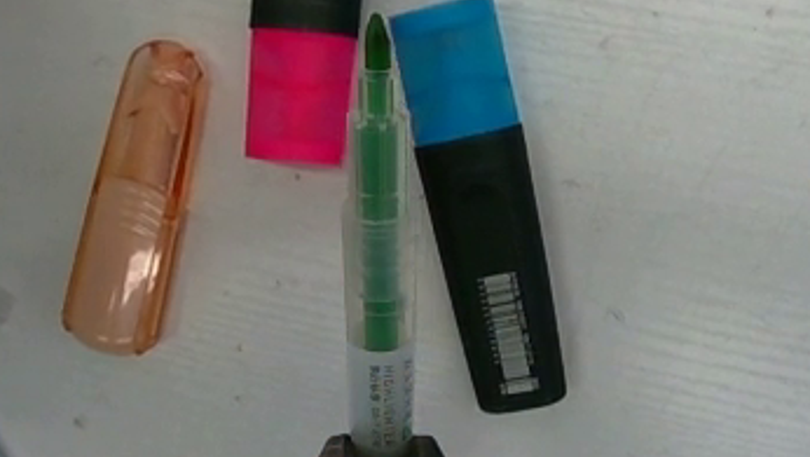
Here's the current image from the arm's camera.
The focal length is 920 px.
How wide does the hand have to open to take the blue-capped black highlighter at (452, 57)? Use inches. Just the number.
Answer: 1.0
